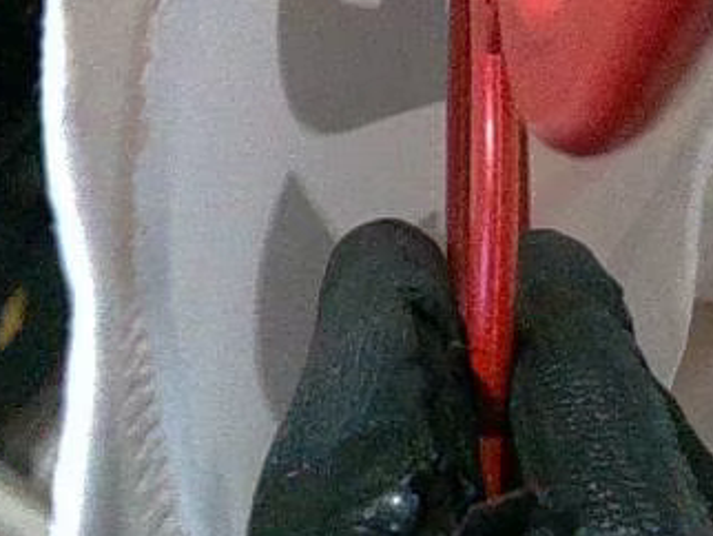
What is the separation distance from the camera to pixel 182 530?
9.0cm

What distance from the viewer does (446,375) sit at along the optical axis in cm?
6.9

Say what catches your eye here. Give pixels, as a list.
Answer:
- red hanger (488, 118)

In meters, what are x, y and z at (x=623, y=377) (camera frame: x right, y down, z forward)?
(0.020, 0.008, 0.068)

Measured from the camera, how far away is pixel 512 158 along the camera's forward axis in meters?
0.072

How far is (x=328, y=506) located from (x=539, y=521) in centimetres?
1.4

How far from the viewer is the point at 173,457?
3.58 inches

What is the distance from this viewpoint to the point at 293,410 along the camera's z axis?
7.1 cm

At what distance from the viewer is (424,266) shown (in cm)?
8.0

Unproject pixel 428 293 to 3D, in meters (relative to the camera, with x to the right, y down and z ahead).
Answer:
(0.006, 0.002, 0.077)

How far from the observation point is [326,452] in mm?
65

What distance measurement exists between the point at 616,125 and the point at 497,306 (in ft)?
0.087

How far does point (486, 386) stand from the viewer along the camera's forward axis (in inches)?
2.87

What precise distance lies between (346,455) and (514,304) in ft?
0.073

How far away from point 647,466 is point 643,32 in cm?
3.0
